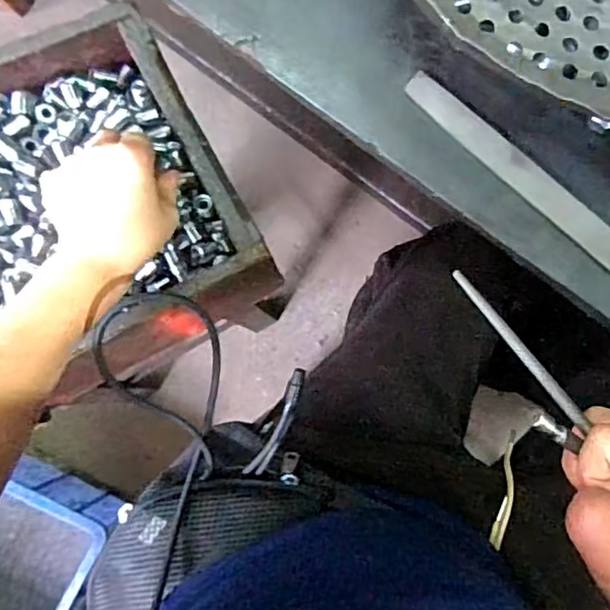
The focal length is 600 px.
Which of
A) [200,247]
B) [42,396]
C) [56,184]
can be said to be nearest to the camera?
[42,396]

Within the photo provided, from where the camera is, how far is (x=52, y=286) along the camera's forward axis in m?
0.41

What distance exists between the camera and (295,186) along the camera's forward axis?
41.25 inches

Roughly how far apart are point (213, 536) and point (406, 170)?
295 millimetres

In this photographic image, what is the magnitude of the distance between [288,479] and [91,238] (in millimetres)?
219

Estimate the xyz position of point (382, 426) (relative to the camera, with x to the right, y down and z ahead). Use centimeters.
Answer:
(6.9, 10.4, 51.1)

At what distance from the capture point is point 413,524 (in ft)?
1.51

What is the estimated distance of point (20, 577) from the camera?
3.318 ft

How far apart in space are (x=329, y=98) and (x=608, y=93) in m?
0.19

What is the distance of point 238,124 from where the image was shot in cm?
107.5

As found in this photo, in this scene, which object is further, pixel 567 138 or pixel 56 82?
pixel 56 82

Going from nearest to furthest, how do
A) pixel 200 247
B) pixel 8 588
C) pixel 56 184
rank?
pixel 56 184, pixel 200 247, pixel 8 588

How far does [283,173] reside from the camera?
1064mm

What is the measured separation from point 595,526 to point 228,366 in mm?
802

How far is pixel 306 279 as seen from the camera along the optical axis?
1021 millimetres

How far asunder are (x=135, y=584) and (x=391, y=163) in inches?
14.00

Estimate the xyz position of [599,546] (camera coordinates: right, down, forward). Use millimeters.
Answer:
(119, 98, 227)

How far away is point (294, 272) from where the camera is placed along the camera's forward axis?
40.35 inches

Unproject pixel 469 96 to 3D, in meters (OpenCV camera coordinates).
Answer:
(0.120, -0.150, 0.421)

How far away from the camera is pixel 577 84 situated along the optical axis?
0.36 m

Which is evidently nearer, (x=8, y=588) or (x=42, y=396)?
(x=42, y=396)
